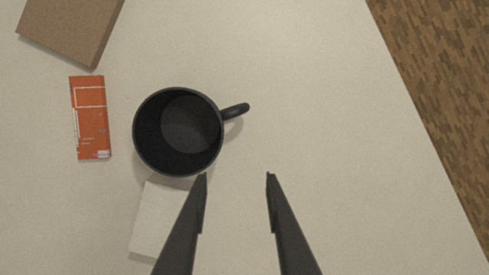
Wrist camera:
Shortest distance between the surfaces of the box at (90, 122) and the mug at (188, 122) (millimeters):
57
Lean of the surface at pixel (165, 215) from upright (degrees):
90
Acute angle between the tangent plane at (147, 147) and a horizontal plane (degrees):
89
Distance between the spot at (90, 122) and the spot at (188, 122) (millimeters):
108
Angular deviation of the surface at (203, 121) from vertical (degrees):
90
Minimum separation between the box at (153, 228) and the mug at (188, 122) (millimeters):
24
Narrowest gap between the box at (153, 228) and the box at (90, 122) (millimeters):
54
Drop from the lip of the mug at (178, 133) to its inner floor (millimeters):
82
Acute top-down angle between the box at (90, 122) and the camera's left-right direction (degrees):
88
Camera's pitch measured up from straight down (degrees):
8
